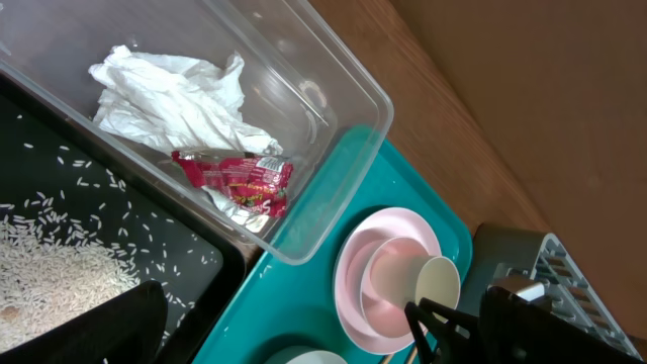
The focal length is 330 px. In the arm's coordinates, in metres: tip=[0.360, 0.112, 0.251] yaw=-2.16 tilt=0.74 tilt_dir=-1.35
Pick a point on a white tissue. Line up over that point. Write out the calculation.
White tissue: pixel (172, 97)
Going straight down, the gripper lands at: (180, 229)
Error right in the picture ≈ -0.016 m
Error up in the picture ≈ 0.113 m
Picture right, in the arm's axes = (cos(yaw), sin(yaw)) = (cos(-2.16), sin(-2.16)) = (-0.556, -0.831)
Picture up, in the arm's axes = (-sin(yaw), cos(yaw)) = (0.831, -0.556)
Move = error right × picture right + error up × picture up = -0.016 × (-0.556, -0.831) + 0.113 × (0.831, -0.556) = (0.103, -0.050) m
Target = tip + move = (0.360, 0.112) + (0.103, -0.050) = (0.463, 0.062) m
Length of the move = √(0.103² + (-0.050)²) = 0.114 m
Already lined up (within 0.02 m)? 0.114 ≥ 0.02, so no
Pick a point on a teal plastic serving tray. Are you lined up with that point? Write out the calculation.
Teal plastic serving tray: pixel (279, 314)
Going straight down, the gripper lands at: (180, 229)
Error right in the picture ≈ 0.103 m
Error up in the picture ≈ -0.098 m
Picture right, in the arm's axes = (cos(yaw), sin(yaw)) = (cos(-2.16), sin(-2.16)) = (-0.556, -0.831)
Picture up, in the arm's axes = (-sin(yaw), cos(yaw)) = (0.831, -0.556)
Move = error right × picture right + error up × picture up = 0.103 × (-0.556, -0.831) + (-0.098) × (0.831, -0.556) = (-0.139, -0.031) m
Target = tip + move = (0.360, 0.112) + (-0.139, -0.031) = (0.221, 0.081) m
Length of the move = √((-0.139)² + (-0.031)²) = 0.142 m
Lined up (within 0.02 m)? 0.142 ≥ 0.02, so no
